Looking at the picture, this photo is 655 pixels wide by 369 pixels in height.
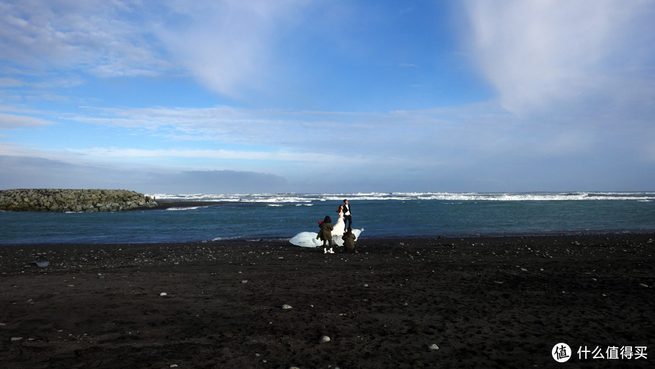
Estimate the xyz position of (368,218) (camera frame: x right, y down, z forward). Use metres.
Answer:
(3.69, 3.03, 34.06)

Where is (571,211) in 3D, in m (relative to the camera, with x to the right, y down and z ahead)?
(24.02, 2.66, 37.19)

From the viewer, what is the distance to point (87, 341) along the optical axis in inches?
220

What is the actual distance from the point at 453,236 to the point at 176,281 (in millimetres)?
15616

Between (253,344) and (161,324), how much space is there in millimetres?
1915

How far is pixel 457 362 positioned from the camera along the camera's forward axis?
4934 mm

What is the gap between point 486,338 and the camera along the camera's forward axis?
569 centimetres

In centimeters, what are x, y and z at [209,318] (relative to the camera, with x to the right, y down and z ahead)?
(-210, 238, 673)

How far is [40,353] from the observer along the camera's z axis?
5133 mm

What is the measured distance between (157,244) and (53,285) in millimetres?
10010

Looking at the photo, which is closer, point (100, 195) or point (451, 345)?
point (451, 345)

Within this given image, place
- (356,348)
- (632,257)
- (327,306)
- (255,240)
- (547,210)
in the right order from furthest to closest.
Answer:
(547,210), (255,240), (632,257), (327,306), (356,348)

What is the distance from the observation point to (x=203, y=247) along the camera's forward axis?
57.5ft

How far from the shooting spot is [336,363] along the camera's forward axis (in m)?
4.93

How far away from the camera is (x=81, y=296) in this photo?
8.14 m

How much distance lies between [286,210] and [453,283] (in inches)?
1503

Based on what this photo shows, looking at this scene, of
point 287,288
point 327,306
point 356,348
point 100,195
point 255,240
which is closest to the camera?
point 356,348

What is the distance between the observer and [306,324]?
251 inches

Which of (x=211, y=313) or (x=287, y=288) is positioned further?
(x=287, y=288)

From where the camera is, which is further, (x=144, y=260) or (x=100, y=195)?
(x=100, y=195)

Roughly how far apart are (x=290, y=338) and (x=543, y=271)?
8.07m

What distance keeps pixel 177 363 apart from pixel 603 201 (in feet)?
228

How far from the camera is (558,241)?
58.3 ft
